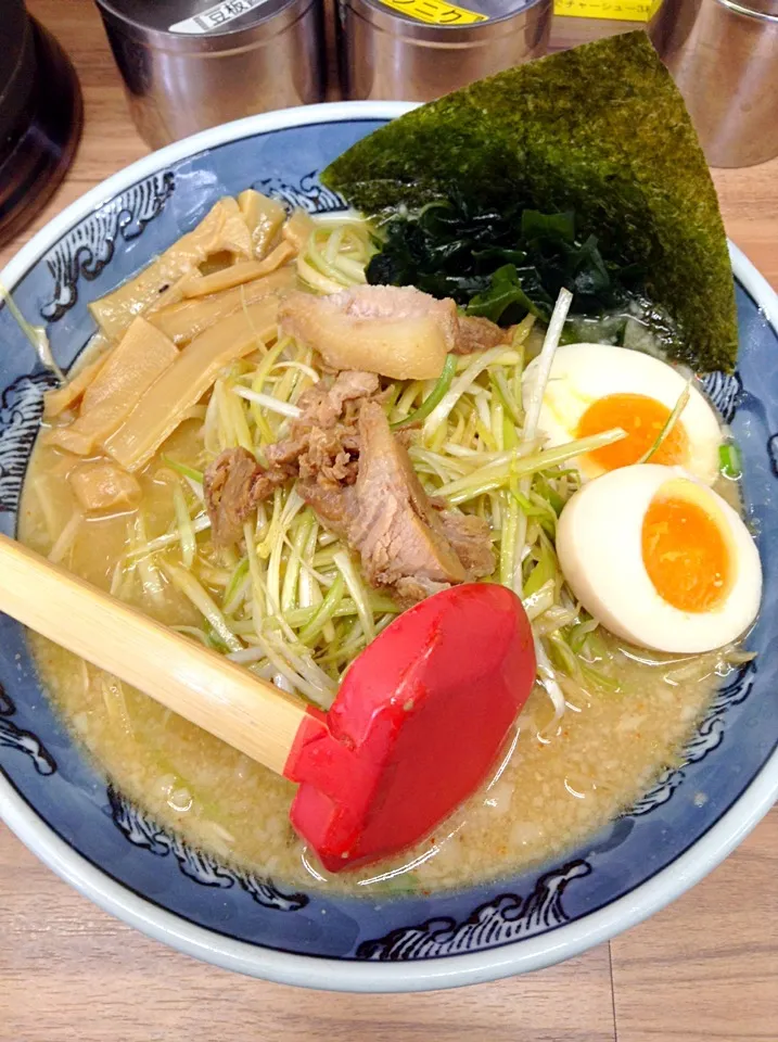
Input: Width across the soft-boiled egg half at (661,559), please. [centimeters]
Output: 4 centimeters
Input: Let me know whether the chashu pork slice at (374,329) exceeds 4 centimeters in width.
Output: no
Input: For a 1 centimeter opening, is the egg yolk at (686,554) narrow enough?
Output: no
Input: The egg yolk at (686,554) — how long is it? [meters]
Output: 0.03 meters
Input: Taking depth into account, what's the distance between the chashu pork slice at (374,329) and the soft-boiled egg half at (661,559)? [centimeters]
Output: 9 centimeters
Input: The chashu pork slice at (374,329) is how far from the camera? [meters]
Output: 0.26 meters
